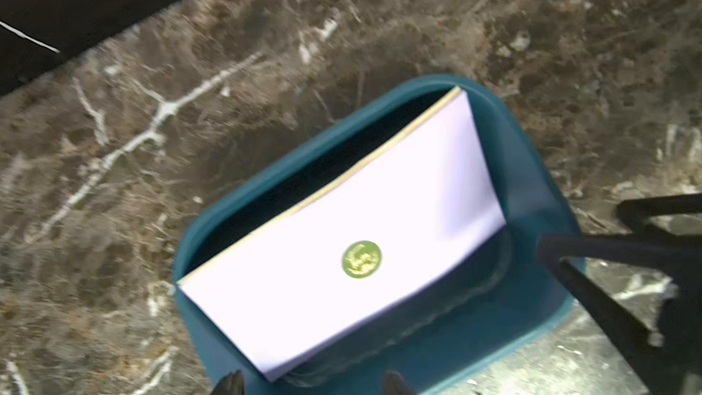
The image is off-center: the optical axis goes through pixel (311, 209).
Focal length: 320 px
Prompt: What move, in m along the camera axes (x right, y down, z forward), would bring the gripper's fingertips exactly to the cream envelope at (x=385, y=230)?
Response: (0.055, -0.034, 0.128)

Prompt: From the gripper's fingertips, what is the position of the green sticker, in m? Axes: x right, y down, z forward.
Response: (0.040, -0.017, 0.133)

